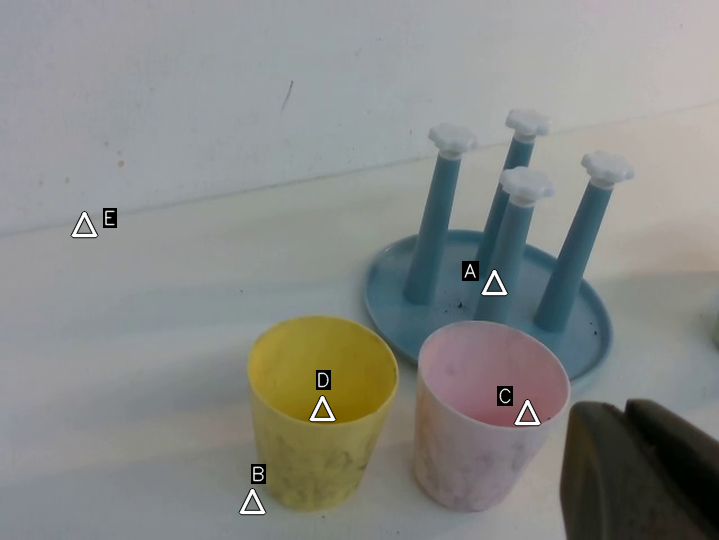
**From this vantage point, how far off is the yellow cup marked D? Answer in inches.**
15.3

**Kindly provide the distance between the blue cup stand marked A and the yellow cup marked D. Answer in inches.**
6.1

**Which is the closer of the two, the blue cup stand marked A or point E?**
blue cup stand marked A

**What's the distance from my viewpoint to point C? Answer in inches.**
14.2

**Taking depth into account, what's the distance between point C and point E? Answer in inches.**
14.6

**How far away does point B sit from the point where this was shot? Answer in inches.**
14.3

